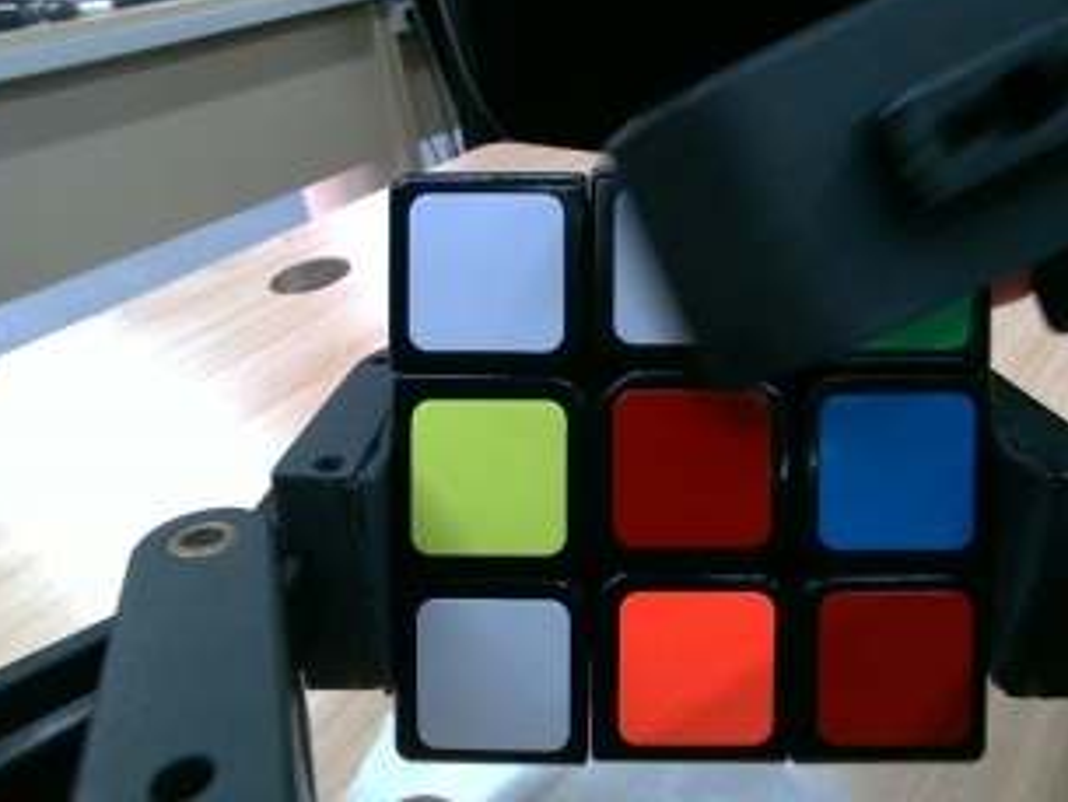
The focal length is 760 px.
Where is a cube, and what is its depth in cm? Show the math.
Location: (691, 488)
Edges: (393, 465), (985, 465)
Apparent size = 985 - 393 = 592 px
True size ≈ 6.0 cm
Depth = focal length × true size / apparent size = 760 × 6.0 / 592 = 7.7 cm
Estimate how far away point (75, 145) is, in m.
1.356
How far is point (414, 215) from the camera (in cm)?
7.7
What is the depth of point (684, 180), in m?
0.066
